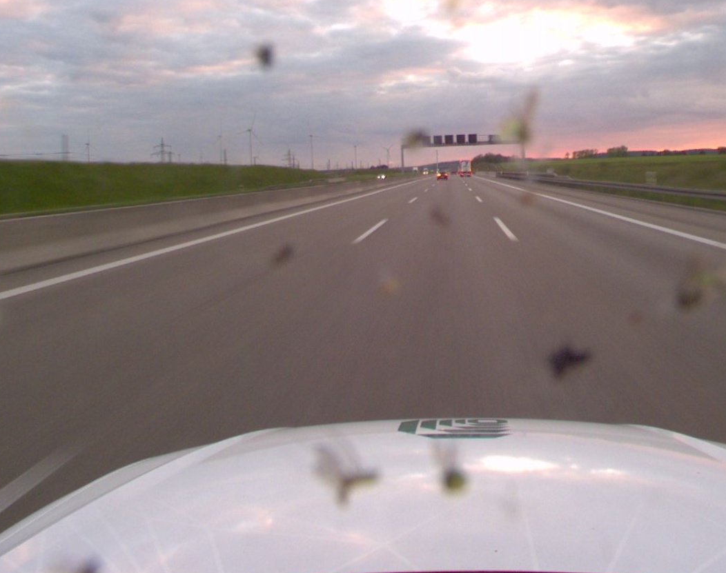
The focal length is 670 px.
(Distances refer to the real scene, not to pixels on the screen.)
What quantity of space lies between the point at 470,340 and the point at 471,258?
5.48 metres

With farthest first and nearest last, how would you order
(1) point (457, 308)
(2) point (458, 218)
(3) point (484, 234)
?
(2) point (458, 218) → (3) point (484, 234) → (1) point (457, 308)

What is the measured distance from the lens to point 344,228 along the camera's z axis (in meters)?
18.1

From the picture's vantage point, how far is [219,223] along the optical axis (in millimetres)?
20308

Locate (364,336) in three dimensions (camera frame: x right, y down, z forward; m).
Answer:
(0.04, 0.42, 6.36)

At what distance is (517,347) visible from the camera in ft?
18.7

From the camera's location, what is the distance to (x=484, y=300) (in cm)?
777

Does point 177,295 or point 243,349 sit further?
point 177,295

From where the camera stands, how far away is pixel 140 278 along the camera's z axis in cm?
1026

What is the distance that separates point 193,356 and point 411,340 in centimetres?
185

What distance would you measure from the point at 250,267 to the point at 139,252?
3.52 meters

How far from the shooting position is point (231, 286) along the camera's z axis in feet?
30.4

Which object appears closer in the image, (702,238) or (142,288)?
(142,288)

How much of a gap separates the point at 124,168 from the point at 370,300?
2590 inches

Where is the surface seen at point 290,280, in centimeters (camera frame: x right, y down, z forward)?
(-96, -12, 960)

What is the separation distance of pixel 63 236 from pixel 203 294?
5468 mm

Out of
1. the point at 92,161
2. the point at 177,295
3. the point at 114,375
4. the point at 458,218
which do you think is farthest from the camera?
the point at 92,161

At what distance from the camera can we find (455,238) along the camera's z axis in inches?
583

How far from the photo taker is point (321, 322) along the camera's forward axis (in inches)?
275

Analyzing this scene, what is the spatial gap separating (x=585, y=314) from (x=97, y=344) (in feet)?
15.3

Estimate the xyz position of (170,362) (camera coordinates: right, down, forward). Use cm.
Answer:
(-151, 56, 580)

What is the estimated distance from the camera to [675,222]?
1732 cm

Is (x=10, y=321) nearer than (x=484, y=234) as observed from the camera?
Yes
